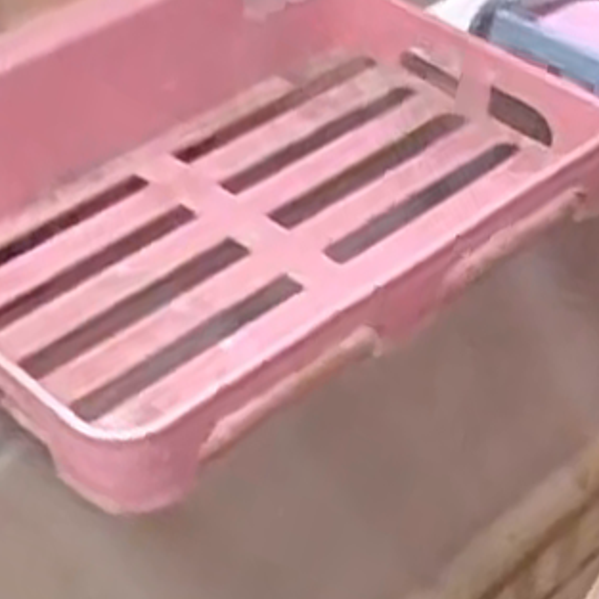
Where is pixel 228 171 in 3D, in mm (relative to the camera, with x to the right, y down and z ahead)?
(-14, -25, 278)

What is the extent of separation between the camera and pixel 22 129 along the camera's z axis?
0.882ft

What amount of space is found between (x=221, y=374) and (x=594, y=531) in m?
0.33

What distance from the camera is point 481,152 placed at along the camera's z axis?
0.28m

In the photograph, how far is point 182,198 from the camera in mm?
272

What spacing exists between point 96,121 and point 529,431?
0.784ft

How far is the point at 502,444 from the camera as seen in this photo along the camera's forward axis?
46.5 cm

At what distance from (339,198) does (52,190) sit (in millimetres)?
55

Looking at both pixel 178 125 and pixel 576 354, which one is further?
pixel 576 354

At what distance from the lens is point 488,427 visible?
0.45 meters

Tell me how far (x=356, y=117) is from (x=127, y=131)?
4.6cm

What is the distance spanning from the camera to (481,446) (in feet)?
1.49

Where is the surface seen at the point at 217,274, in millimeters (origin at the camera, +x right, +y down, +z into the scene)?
(-15, -4, 254)

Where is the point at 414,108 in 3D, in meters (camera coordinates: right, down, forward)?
(0.024, -0.040, 0.292)

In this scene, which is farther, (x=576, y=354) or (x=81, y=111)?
(x=576, y=354)

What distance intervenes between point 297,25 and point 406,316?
0.09 meters

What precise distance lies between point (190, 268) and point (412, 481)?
0.19 metres

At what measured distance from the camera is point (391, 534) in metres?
0.44

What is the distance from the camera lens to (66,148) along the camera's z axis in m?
0.28

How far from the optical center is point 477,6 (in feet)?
1.05
